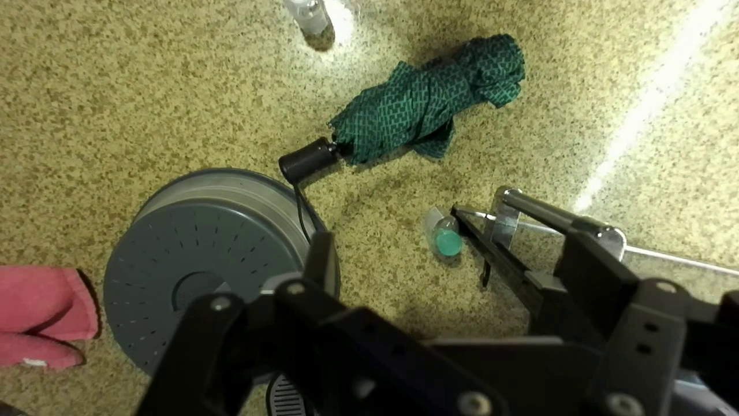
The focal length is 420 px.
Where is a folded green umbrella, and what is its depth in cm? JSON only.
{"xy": [427, 104], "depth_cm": 42.3}
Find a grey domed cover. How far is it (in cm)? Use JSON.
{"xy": [213, 254], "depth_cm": 42.7}
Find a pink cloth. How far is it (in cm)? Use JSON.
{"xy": [40, 314], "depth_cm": 50.0}
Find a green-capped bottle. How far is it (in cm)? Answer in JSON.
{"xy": [447, 241], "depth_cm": 38.6}
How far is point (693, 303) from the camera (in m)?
0.115
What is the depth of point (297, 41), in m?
0.473
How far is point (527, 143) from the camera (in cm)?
48.4
